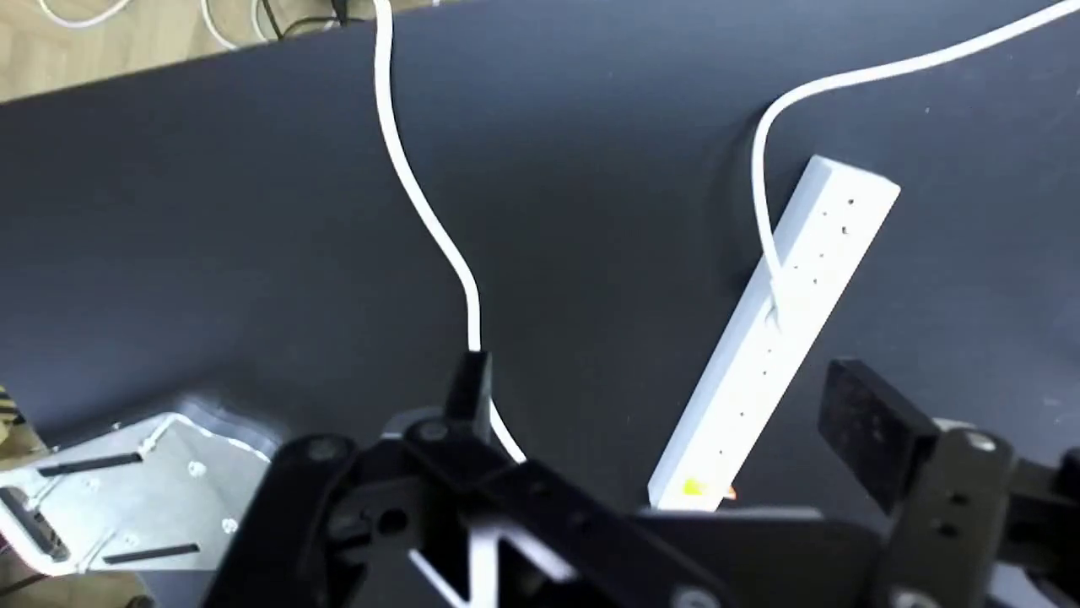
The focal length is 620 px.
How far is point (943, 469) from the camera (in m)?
0.10
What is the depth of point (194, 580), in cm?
62.4
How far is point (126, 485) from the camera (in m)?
0.55
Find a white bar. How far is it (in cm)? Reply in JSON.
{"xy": [841, 199], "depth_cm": 42.3}
